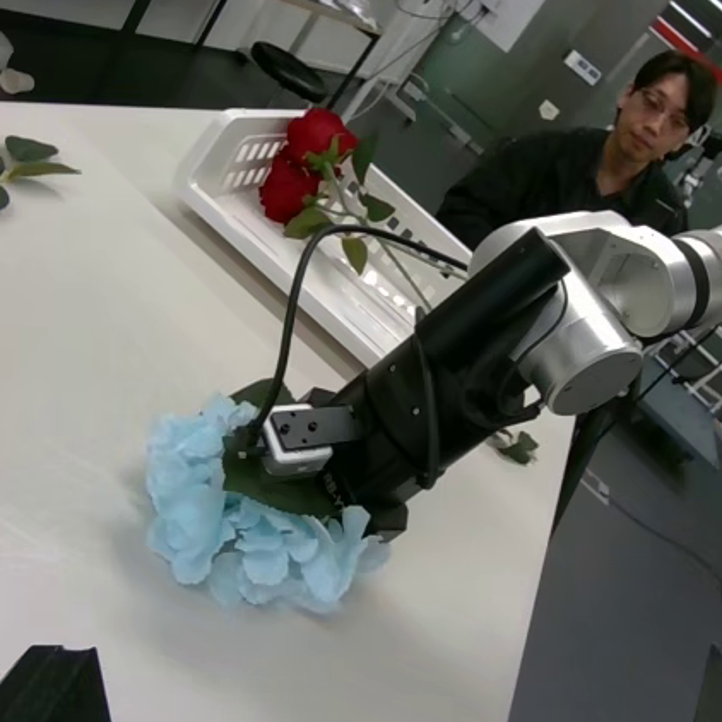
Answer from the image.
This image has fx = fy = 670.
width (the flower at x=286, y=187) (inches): 2.2
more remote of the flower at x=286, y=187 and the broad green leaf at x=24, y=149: flower
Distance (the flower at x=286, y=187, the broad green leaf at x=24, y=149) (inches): 11.5
